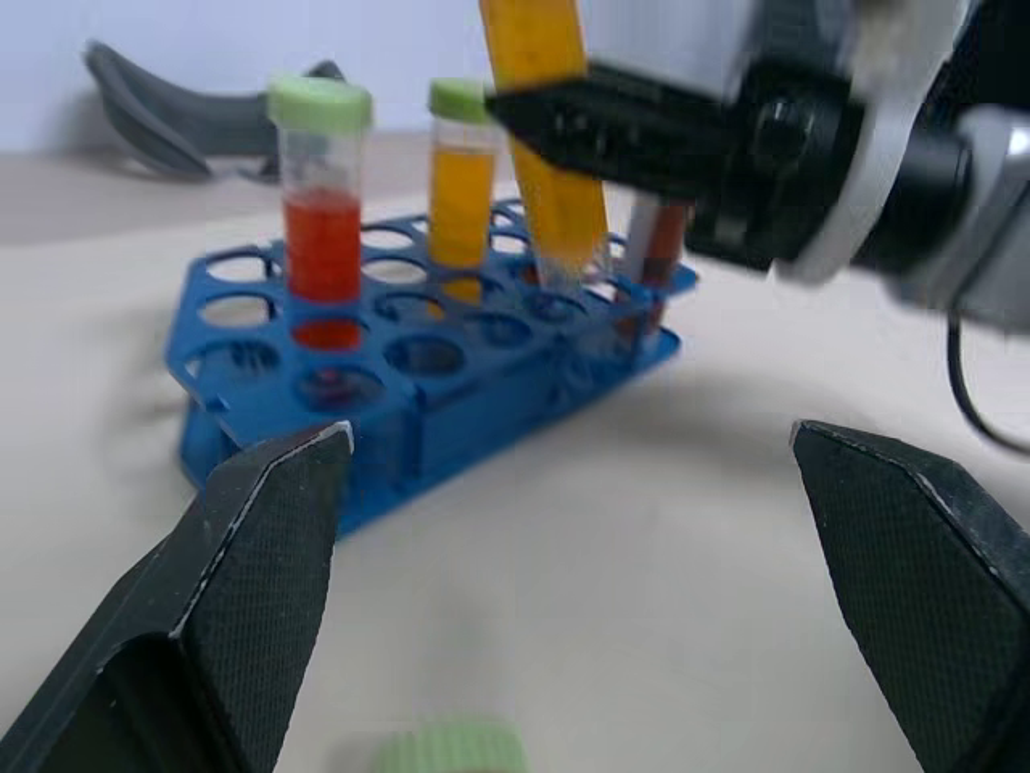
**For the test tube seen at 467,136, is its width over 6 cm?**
no

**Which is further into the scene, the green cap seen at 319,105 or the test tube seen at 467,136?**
test tube

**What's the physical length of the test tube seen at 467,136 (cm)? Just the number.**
8

